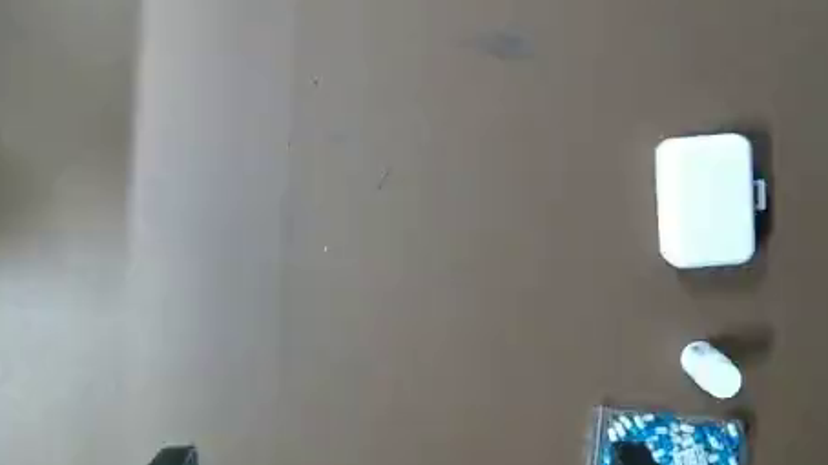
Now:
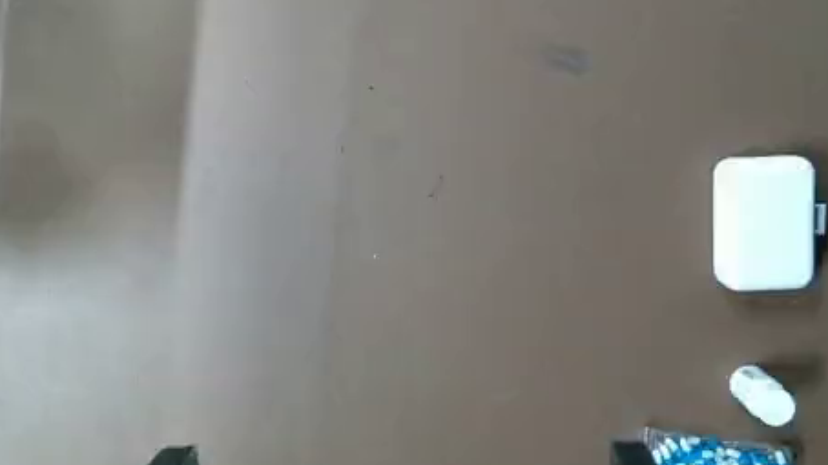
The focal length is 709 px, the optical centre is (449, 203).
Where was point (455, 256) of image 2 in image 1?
[405, 246]
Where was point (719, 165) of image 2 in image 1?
[661, 145]
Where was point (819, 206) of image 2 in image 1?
[759, 183]
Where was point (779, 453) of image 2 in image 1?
[731, 425]
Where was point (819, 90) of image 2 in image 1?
[755, 70]
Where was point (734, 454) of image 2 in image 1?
[687, 430]
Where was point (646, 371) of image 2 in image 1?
[598, 351]
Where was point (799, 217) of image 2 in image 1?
[740, 195]
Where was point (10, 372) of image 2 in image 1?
out of view
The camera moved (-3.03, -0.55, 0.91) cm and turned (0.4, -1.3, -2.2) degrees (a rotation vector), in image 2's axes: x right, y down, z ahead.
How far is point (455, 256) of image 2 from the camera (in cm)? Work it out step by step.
Same point in image 1: (405, 246)
Lens distortion: small
Without the rotation = (405, 246) rotated by (-0.4, 1.3, 2.2) degrees = (419, 250)
Shift in x = 419 - 455 = -36 px
Pixels from centre = 419 - 449 = -30 px
Depth = (focal length * move right - pixels from centre * move ahead) / shift = (709 * (-3.03) - (-30) * 0.91) / (-36) = (-2148.27 - (-27.3)) / (-36) = -2120.97 / (-36) = 58.9 cm
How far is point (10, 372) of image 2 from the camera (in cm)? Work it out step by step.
Same point in image 1: out of view, so can't triangulate
Estimated depth ≈ 61.2 cm
